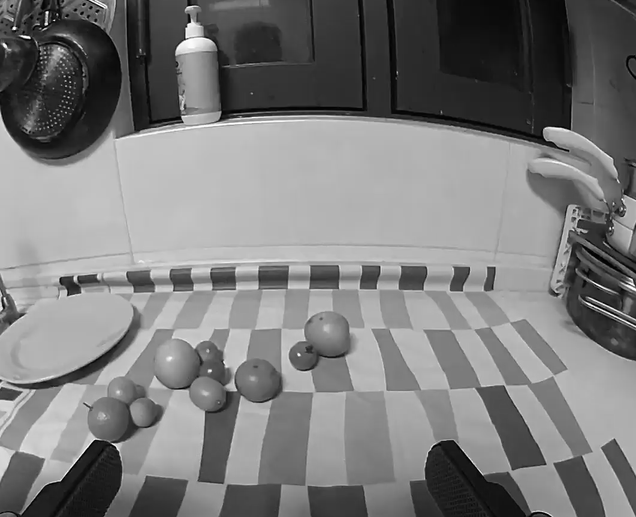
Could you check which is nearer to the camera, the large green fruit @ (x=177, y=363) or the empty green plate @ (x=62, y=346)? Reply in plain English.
The large green fruit is closest.
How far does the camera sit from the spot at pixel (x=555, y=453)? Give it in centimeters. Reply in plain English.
I'd say 25.7 cm.
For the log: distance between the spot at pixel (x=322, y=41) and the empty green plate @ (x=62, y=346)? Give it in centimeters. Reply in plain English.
I'd say 57.6 cm.
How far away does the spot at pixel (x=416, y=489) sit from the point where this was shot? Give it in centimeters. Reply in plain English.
The camera is 23.4 cm from the spot at pixel (x=416, y=489).
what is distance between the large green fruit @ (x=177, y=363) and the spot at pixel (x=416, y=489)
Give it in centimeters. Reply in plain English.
I'd say 24.5 cm.
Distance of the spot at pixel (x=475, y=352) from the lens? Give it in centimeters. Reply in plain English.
That's 40.7 cm.
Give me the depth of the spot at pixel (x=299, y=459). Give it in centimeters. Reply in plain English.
Close to 26.1 cm.
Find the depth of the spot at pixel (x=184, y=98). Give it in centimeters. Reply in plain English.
47.2 cm or so.
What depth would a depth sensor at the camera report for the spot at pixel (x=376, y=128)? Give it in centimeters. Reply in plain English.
49.5 cm.
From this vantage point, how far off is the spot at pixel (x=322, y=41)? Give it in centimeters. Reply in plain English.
About 50.6 cm.
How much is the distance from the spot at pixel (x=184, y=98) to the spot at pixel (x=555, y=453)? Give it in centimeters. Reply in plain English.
roughly 61.1 cm
